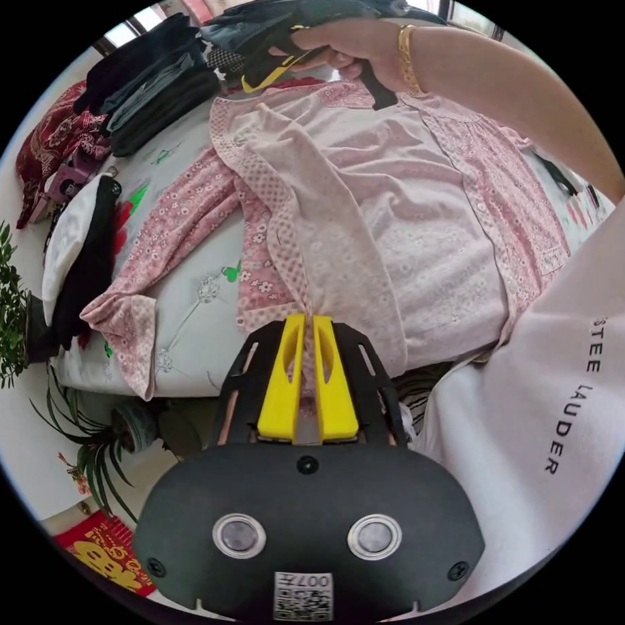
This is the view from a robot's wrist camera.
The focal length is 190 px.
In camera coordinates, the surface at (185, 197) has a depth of 185 millimetres.
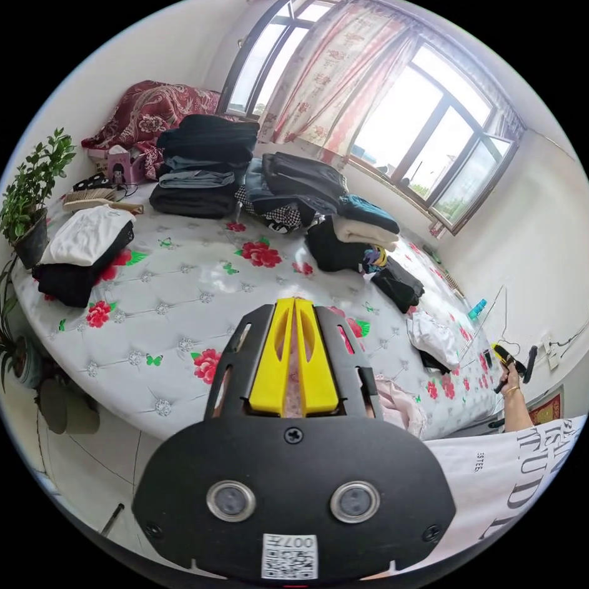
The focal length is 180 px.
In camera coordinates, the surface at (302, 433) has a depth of 46 millimetres.
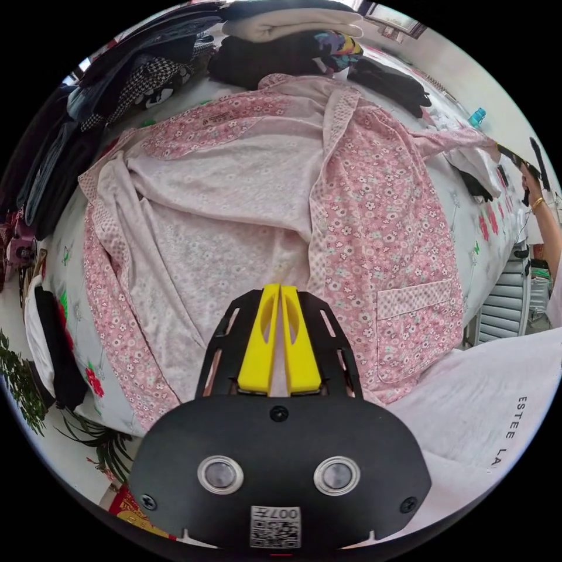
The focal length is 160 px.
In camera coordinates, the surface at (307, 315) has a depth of 93 millimetres.
